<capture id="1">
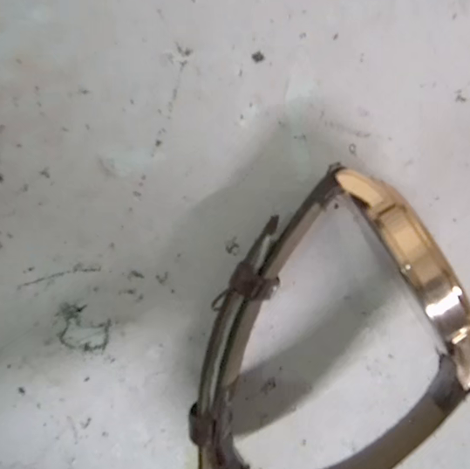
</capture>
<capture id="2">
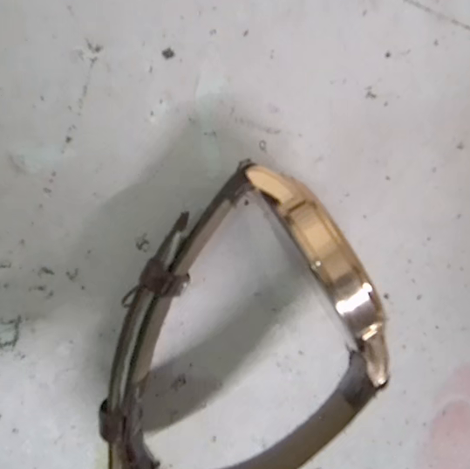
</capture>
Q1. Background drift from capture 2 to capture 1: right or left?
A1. right

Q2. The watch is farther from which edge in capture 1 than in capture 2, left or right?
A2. left

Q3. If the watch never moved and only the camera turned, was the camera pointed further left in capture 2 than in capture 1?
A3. no

